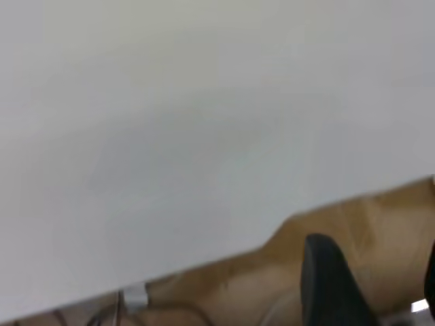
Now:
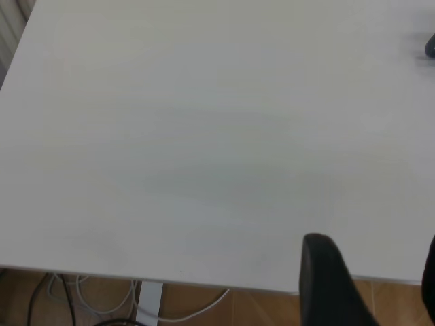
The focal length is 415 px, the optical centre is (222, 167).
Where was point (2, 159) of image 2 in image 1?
out of view
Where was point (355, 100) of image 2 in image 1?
[255, 22]
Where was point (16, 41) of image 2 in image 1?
out of view
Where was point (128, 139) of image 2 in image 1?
[29, 147]
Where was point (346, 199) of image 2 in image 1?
[275, 132]
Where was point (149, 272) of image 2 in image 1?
[105, 279]
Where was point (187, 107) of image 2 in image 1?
[82, 88]
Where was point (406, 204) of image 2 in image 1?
[333, 117]
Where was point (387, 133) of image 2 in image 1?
[295, 48]
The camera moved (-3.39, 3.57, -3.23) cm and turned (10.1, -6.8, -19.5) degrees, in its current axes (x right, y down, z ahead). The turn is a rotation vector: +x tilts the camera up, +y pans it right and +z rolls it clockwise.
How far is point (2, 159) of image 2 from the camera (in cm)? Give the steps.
In image 1: out of view, so can't triangulate
Depth by eye ≈ 51.2 cm
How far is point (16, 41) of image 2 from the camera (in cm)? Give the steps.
In image 1: out of view, so can't triangulate
Depth by eye ≈ 67.7 cm
